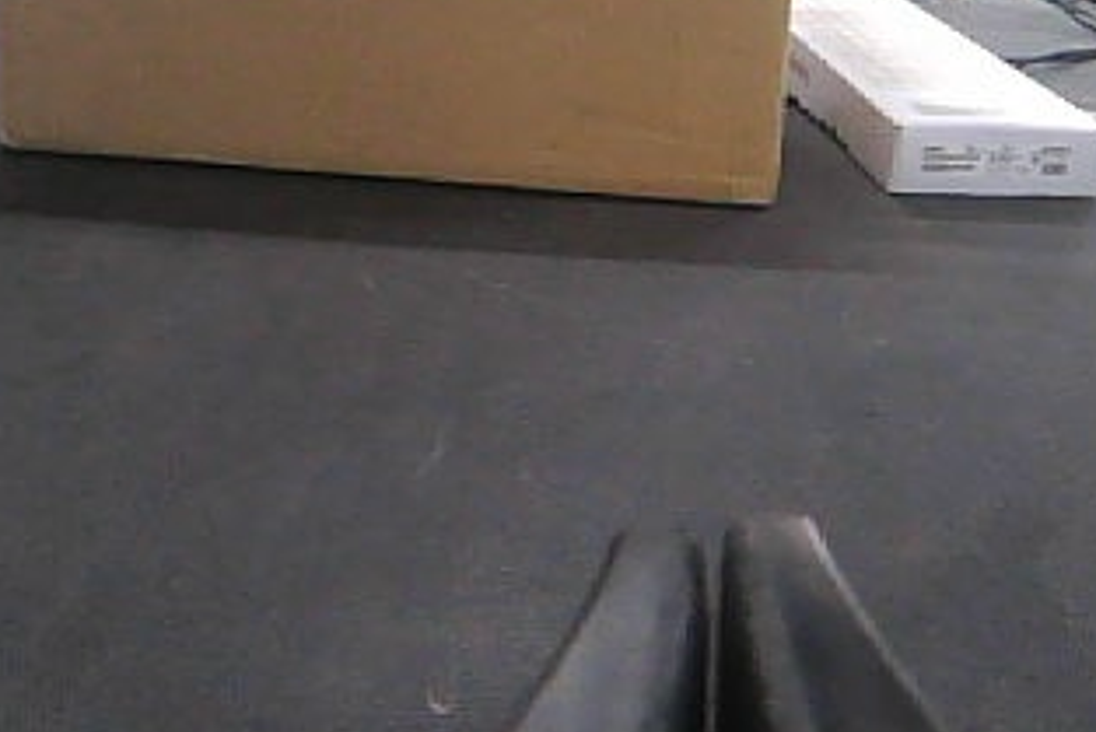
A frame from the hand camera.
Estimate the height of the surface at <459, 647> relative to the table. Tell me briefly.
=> Its height is 0.000 m.
